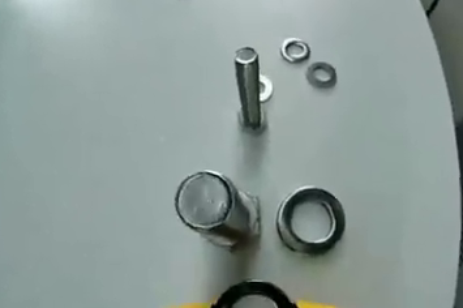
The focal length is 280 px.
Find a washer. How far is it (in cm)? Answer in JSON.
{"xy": [311, 193], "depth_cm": 14.4}
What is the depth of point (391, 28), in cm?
16.9
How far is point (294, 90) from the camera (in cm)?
16.0
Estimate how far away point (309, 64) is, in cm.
16.4
